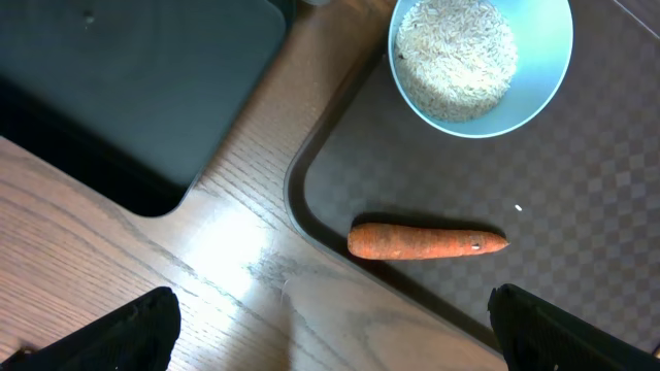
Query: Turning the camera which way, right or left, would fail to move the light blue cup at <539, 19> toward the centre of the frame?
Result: left
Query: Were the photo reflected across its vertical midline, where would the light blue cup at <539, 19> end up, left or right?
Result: left
